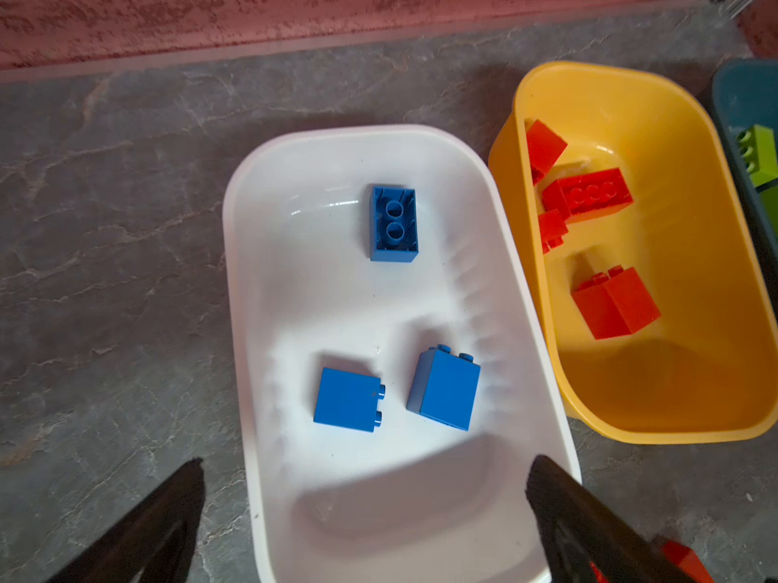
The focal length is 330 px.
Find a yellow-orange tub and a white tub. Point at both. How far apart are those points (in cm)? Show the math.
Yellow-orange tub: at (662, 434), depth: about 18.1 cm
White tub: at (237, 303), depth: about 16.6 cm
Difference across the image: about 23.9 cm
Depth difference = 18.1 - 16.6 = 1.5 cm
Distance = sqrt(difference across the image^2 + depth difference^2) = sqrt(23.9^2 + 1.5^2) = 23.9 cm
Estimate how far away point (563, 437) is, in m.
0.173
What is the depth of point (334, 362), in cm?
22.7
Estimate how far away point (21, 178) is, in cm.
23.1
